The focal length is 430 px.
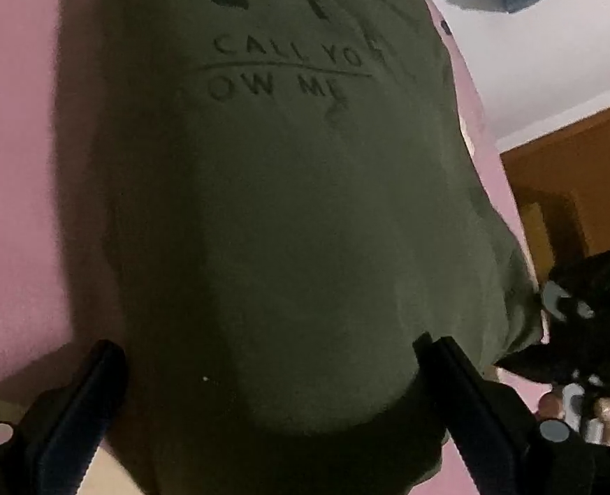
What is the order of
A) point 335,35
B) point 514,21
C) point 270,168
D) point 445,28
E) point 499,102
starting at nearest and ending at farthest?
point 270,168
point 335,35
point 445,28
point 514,21
point 499,102

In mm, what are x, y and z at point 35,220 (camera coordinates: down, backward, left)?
(-6, -90, 67)

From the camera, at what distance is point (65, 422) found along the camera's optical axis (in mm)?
69

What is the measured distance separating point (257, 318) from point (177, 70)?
6.1 centimetres

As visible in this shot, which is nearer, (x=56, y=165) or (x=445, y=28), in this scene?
(x=56, y=165)

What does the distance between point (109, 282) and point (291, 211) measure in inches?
1.97

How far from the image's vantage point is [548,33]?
115.0 cm

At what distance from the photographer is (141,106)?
0.096 metres

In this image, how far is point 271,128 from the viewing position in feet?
0.309

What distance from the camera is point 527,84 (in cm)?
150.9

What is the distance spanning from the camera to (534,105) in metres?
1.720

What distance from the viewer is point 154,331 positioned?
0.296 feet

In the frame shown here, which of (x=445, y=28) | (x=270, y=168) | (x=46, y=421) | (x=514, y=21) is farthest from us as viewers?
(x=514, y=21)

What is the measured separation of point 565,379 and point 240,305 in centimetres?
25.5

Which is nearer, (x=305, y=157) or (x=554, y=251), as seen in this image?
(x=305, y=157)

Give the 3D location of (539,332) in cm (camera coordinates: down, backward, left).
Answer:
(6.1, -26.2, -16.4)

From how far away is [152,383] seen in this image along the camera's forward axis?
0.091m

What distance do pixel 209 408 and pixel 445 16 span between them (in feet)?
4.109

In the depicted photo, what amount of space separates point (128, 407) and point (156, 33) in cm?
9.7

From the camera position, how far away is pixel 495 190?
22.30 inches

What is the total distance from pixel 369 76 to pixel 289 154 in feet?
0.175

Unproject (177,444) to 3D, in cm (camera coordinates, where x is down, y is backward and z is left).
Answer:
(4.5, -8.7, 2.8)

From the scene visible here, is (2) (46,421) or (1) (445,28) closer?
(2) (46,421)
